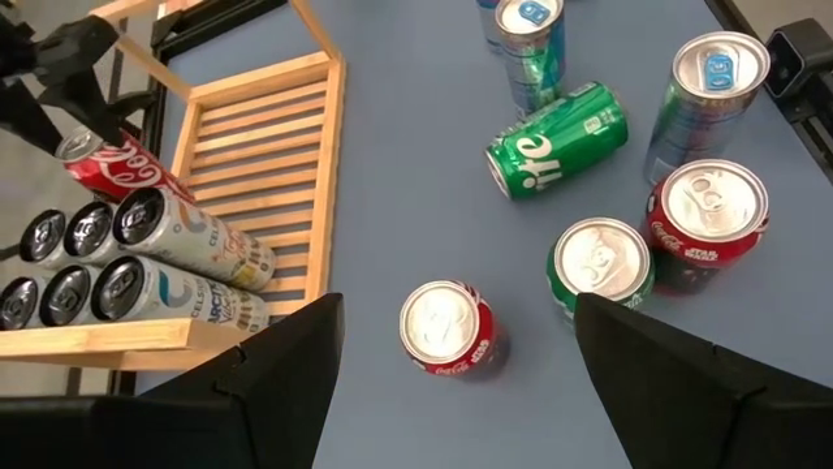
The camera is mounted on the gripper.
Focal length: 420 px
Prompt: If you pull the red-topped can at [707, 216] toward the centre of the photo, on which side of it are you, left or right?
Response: Left.

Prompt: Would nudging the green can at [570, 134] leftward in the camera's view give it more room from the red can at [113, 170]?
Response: No.

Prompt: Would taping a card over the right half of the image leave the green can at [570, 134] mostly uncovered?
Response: No.

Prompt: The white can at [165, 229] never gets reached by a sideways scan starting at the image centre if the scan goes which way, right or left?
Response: Right.

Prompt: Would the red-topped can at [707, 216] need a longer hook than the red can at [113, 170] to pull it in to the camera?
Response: No.

